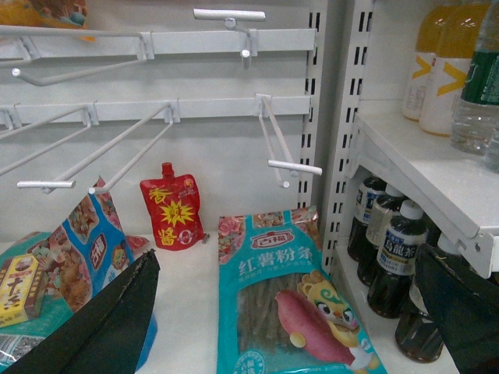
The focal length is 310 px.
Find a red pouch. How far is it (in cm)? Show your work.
Position in the image: (173, 213)
Edges: (149, 213), (199, 199)
Apparent size = √((199 - 149)² + (213 - 199)²) = 52 px
Actual size ≈ 9.3 cm
Distance from the camera = focal length · actual size / apparent size = 310 · 9.3 / 52 = 55.4 cm
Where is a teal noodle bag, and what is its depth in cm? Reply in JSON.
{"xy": [288, 305], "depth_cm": 42.5}
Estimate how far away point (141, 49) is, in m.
0.45
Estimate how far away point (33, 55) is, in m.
0.45
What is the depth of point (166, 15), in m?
0.45
